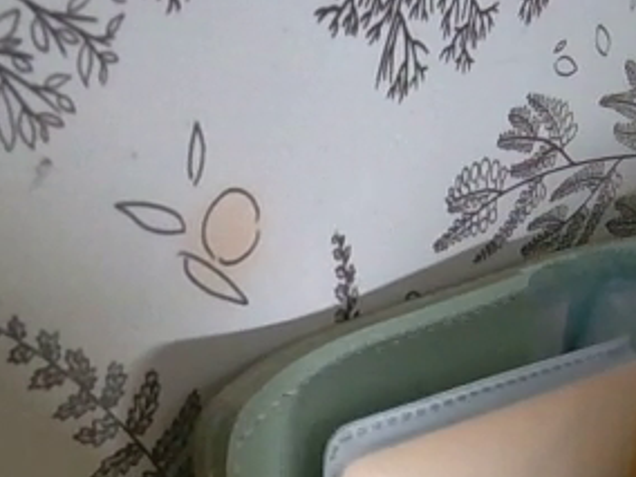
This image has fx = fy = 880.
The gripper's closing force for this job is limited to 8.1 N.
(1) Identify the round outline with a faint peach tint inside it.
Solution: A drawn oval in the printed pattern
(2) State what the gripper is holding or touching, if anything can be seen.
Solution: No gripper fingers are in view, and nothing can be seen being held or touched.
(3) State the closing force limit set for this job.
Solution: The closing force limit is 8.1 N.
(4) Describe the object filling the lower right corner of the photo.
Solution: A green item with stitched edges, likely a wallet
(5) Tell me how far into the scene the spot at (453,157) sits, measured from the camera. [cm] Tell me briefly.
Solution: Approximately 10.7 cm.
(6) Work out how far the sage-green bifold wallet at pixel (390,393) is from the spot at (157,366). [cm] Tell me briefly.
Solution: About 3.3 cm, straight-line.
